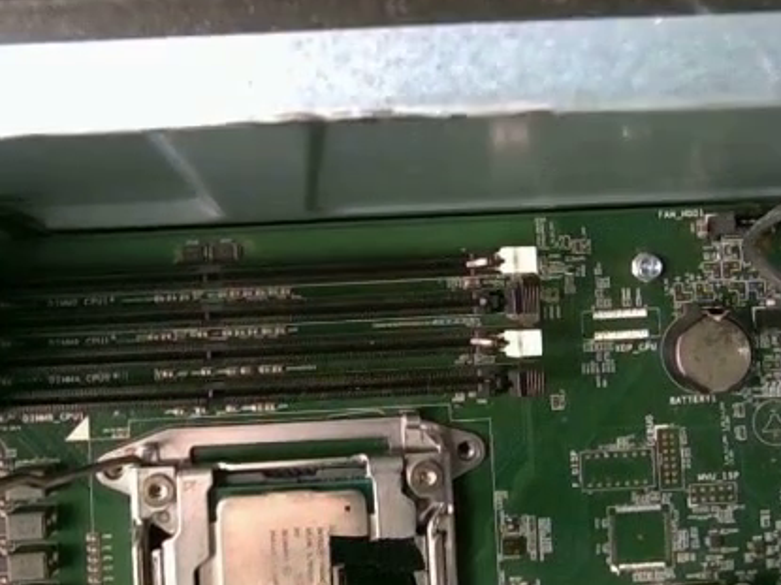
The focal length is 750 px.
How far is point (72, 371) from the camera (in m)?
0.197
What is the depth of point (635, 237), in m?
0.202
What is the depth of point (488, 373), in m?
0.194
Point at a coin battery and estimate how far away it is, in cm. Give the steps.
Location: (706, 348)
Endpoints: (661, 350), (753, 350)
Size in pixels = 753 - 661 = 92 px
Physical size ≈ 2.3 cm
Distance = focal length × physical size / size in pixels = 750 × 2.3 / 92 = 18.7 cm
